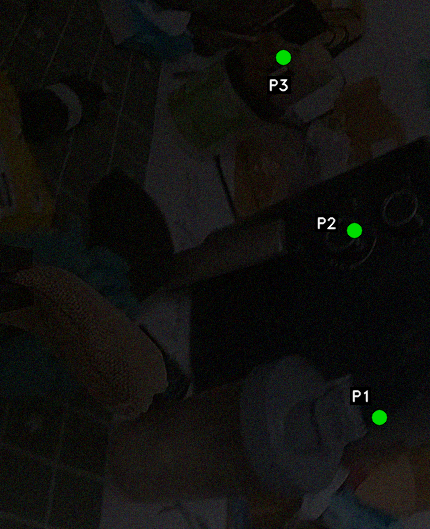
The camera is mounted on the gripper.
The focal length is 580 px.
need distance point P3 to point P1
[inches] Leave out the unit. 14.7
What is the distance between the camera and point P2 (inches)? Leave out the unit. 17.6
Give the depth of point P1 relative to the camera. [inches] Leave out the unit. 17.9
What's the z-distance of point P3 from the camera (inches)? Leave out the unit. 23.3
